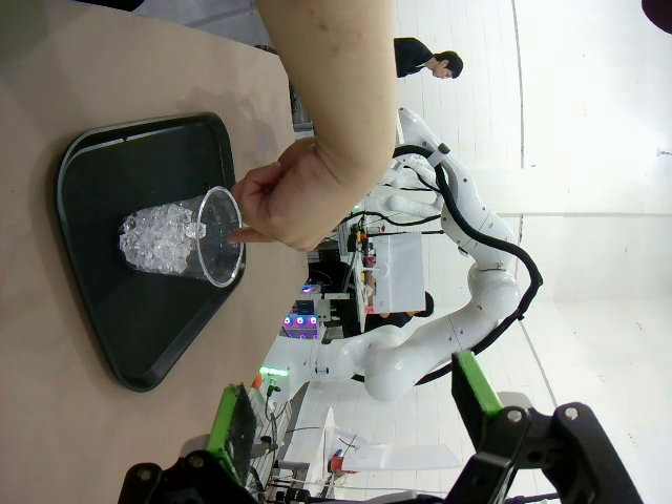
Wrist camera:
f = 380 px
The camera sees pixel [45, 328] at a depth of 24 centimeters.
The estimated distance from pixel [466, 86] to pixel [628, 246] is 273 centimeters.
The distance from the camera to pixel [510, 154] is 359 centimeters.
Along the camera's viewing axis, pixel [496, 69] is 323 centimeters out.
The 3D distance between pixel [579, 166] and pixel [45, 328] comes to 443 centimeters.
